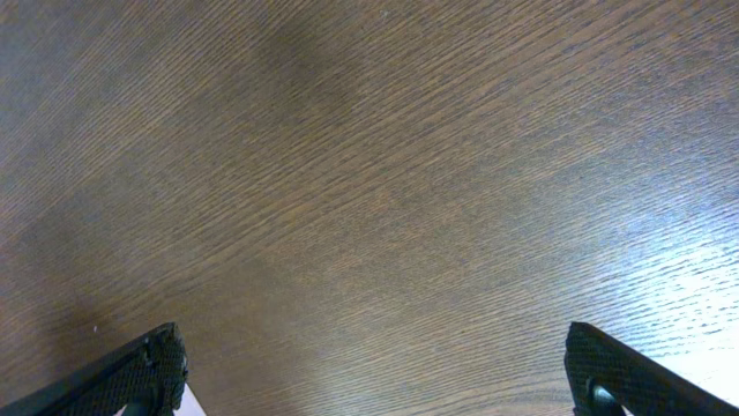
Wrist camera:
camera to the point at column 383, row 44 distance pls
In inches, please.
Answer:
7.7 in
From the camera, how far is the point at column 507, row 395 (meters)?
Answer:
0.233 m
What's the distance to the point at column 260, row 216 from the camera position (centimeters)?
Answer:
24.1 cm
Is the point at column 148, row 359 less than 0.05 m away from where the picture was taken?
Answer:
No
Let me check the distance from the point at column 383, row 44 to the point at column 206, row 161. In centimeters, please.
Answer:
13.3 cm
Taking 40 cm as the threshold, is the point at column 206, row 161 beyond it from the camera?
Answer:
No
